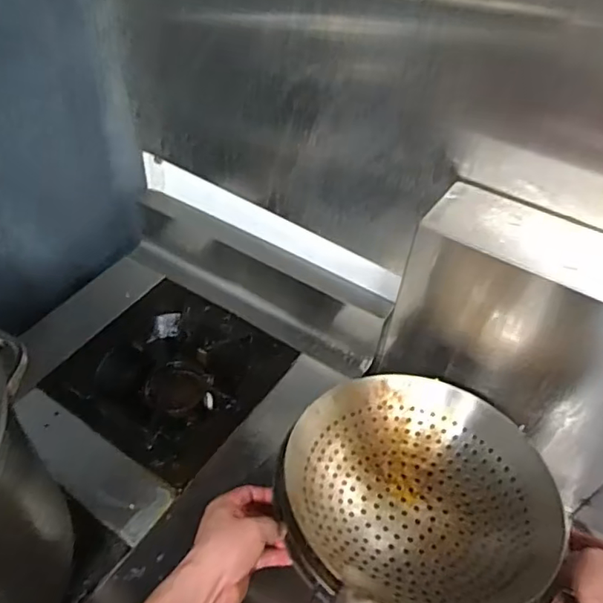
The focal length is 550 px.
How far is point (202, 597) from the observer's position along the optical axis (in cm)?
45.1

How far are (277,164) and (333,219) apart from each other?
0.378ft

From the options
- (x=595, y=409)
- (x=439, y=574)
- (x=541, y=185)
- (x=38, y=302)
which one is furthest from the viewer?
(x=38, y=302)

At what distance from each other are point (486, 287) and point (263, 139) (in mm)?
376

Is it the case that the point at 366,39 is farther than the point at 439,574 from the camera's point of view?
Yes

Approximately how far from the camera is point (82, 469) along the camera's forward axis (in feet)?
2.564

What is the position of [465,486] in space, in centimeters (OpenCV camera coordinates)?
(18.5, 21.1, 64.0)

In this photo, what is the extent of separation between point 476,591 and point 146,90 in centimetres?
83.7

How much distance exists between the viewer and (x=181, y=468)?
2.455 ft

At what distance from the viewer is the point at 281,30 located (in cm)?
69.8

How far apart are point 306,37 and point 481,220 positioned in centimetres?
30.0

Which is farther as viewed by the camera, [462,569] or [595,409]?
[595,409]

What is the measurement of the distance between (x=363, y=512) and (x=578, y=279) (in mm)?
327

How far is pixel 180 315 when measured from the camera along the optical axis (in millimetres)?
945

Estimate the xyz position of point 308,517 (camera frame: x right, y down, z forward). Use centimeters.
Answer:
(0.7, 21.9, 55.1)

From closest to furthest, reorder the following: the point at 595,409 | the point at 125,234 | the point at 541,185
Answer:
1. the point at 541,185
2. the point at 595,409
3. the point at 125,234

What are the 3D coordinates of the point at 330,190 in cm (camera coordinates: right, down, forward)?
(3.8, -15.4, 79.7)

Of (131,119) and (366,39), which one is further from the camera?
(131,119)

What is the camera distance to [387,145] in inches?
28.04

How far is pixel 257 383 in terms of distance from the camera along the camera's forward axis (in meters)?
0.864

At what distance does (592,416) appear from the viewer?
821mm

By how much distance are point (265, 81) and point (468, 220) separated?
13.26 inches

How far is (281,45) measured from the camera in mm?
709
